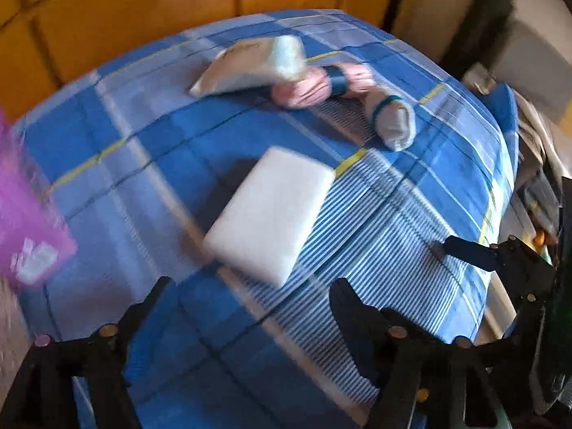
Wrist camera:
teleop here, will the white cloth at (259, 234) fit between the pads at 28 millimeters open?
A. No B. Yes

A

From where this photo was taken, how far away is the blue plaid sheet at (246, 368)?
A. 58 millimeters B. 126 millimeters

B

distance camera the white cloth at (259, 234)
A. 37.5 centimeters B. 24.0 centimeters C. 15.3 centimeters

C

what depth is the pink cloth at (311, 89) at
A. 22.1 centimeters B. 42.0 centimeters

A

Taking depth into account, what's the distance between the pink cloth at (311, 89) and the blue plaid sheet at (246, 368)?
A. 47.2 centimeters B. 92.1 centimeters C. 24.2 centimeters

C

